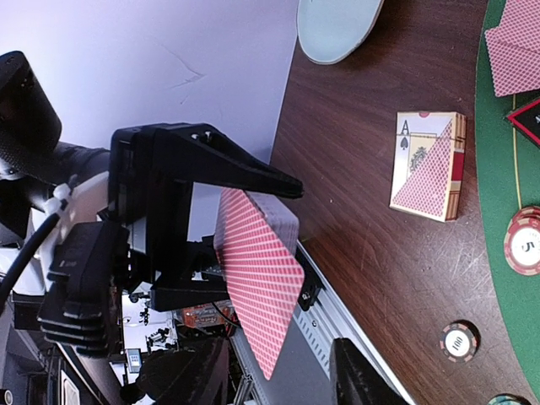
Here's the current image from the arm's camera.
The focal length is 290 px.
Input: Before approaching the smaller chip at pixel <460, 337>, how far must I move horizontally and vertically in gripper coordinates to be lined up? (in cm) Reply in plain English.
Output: In the end effector's frame, pointing the fingers straight at the smaller chip at pixel <460, 337> calls for a shift of 16.2 cm to the right and 10.2 cm down.
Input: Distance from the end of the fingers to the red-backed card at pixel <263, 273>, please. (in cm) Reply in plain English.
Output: Measured from the fingertips, the red-backed card at pixel <263, 273> is 3.6 cm away.
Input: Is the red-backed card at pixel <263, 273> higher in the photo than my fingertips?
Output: Yes.
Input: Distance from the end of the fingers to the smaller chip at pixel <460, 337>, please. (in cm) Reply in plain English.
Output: Measured from the fingertips, the smaller chip at pixel <460, 337> is 20.3 cm away.
